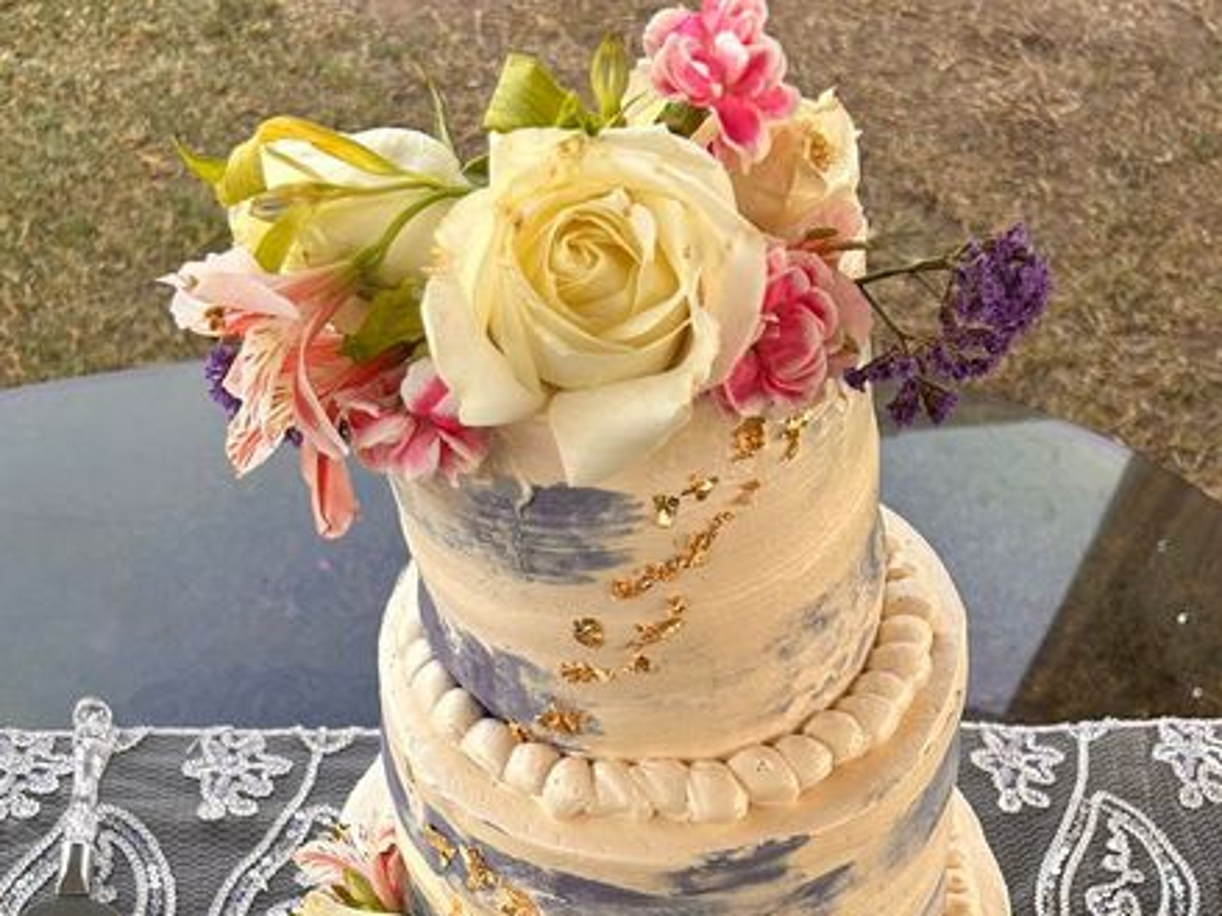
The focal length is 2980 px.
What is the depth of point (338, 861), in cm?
112.0
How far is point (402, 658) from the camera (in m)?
1.045
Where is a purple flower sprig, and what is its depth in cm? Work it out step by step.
Position in the image: (961, 324)
Edges: (886, 407), (1034, 246)
Size in the image = sqrt((1034 - 886)**2 + (407 - 246)**2) = 219 px
Real size ~ 6.7 cm
Depth = focal length * real size / size in the image = 2980 * 6.7 / 219 = 91.2 cm
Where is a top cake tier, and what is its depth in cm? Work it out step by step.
Position in the image: (663, 583)
Edges: (424, 622), (881, 544)
Size in the image = sqrt((881 - 424)**2 + (622 - 544)**2) = 464 px
Real size ~ 14.7 cm
Depth = focal length * real size / size in the image = 2980 * 14.7 / 464 = 94.4 cm
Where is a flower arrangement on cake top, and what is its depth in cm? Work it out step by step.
Position in the image: (577, 271)
Edges: (176, 313), (1020, 229)
Size in the image = sqrt((1020 - 176)**2 + (313 - 229)**2) = 848 px
Real size ~ 24.6 cm
Depth = focal length * real size / size in the image = 2980 * 24.6 / 848 = 86.4 cm
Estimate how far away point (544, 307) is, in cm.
82.7
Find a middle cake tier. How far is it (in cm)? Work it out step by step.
Position in the image: (697, 847)
Edges: (407, 858), (947, 836)
Size in the image = sqrt((947 - 407)**2 + (858 - 836)**2) = 540 px
Real size ~ 18.5 cm
Depth = focal length * real size / size in the image = 2980 * 18.5 / 540 = 102.1 cm
